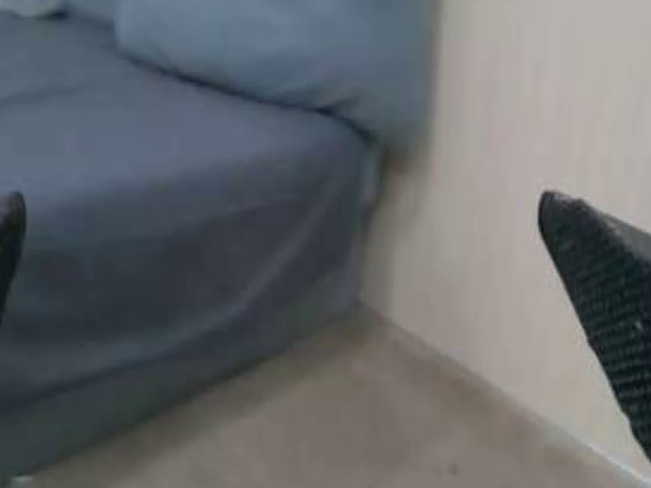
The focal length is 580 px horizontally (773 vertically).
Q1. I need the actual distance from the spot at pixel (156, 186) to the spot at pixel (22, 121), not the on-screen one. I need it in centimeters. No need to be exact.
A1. about 23 centimeters

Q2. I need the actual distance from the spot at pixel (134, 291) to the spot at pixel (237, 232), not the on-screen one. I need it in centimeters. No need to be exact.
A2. about 17 centimeters

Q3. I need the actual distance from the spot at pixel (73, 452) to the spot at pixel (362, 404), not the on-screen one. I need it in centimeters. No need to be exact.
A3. about 45 centimeters

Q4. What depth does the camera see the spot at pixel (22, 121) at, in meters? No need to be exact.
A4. about 0.75 meters

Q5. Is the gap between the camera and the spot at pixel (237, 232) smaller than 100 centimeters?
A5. yes

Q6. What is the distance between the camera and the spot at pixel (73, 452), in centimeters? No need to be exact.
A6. about 77 centimeters

